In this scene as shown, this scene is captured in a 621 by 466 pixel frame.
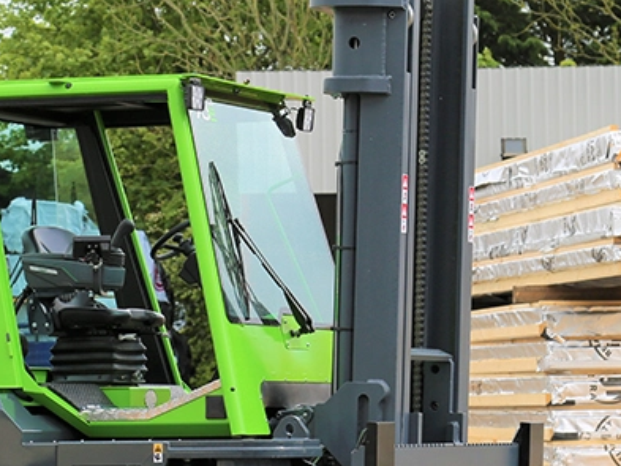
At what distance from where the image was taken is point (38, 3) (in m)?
44.7

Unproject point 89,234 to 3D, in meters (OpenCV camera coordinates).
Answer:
(-0.93, 0.01, 7.92)

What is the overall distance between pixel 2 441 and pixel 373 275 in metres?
1.61

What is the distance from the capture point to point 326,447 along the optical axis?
287 inches

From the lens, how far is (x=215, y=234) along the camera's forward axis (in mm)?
7305

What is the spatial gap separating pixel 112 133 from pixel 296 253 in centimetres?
109

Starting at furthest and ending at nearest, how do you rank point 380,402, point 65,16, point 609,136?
point 65,16
point 609,136
point 380,402

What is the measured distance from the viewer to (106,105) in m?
7.75

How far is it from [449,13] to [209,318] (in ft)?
5.74

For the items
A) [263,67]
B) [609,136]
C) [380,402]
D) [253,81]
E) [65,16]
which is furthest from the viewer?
[65,16]

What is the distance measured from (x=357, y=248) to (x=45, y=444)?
4.77 feet

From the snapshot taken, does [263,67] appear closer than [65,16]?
Yes

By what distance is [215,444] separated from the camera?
23.5 ft

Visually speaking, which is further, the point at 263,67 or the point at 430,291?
the point at 263,67

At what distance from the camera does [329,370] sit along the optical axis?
764 centimetres

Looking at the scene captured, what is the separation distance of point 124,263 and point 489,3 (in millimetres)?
32053

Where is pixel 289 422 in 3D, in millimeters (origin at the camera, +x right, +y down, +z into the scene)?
(-82, 751, 7304)

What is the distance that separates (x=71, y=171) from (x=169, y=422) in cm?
134

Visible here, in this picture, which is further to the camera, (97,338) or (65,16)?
(65,16)

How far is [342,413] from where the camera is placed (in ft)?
23.9

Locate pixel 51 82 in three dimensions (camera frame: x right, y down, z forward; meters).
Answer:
(-1.05, -0.61, 7.62)

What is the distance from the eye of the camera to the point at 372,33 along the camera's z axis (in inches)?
290

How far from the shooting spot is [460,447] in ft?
24.7
